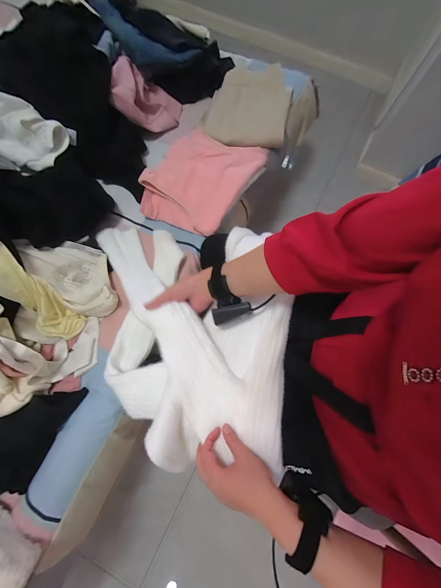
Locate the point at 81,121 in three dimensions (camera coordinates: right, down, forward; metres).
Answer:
(-0.357, -0.441, 0.611)

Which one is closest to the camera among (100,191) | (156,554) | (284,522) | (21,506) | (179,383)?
(284,522)

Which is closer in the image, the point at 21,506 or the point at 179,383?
the point at 179,383

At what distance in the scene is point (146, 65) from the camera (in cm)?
72.3

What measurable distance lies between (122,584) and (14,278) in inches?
37.69

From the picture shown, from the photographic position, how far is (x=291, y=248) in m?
0.316

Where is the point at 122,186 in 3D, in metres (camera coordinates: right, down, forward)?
(-0.303, -0.330, 0.736)

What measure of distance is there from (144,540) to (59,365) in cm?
72.6

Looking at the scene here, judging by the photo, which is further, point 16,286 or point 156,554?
point 156,554

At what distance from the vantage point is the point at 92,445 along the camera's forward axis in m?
0.494

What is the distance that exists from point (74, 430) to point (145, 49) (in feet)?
3.361

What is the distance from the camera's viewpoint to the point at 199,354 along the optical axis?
41.3 centimetres

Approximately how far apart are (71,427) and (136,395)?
7.86 inches

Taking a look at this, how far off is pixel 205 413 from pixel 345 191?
4.124ft

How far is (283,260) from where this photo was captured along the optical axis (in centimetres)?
33.1

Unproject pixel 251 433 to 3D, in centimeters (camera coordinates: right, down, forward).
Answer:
(4.8, 21.2, 36.2)

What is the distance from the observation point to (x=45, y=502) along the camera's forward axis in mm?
449

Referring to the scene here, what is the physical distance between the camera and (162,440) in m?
0.369

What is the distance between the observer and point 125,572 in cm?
75.0

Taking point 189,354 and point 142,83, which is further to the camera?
point 142,83

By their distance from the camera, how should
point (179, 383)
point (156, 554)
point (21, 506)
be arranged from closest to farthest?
1. point (179, 383)
2. point (21, 506)
3. point (156, 554)

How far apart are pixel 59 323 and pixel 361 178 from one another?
1.413m

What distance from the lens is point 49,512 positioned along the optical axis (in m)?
0.445
